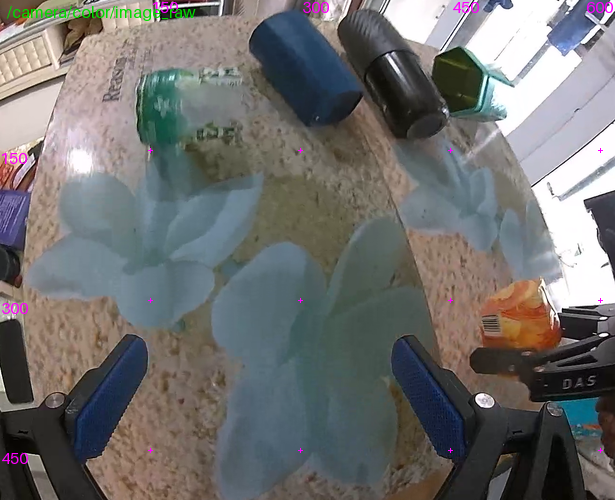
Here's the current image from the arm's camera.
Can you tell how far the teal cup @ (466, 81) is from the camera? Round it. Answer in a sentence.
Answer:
I'd estimate 30 cm.
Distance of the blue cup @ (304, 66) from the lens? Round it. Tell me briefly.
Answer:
Looks like 22 cm.
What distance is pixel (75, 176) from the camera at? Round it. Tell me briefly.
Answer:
19 cm, roughly.
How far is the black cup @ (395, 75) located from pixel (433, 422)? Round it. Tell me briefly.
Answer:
30 cm
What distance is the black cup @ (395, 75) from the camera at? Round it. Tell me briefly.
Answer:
26 cm or so.
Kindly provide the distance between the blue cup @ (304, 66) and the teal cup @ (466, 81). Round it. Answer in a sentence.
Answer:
I get 24 cm.
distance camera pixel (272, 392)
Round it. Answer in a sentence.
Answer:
It's about 18 cm away.
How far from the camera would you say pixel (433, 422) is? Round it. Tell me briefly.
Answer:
Close to 8 cm.
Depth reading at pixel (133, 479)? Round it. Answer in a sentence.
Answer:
The camera is 13 cm from pixel (133, 479).
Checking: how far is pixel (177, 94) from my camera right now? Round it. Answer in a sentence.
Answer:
It's roughly 17 cm from the lens.
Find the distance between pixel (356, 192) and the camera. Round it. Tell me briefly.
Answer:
Around 26 cm.
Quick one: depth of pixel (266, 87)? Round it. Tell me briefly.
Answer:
28 cm or so.
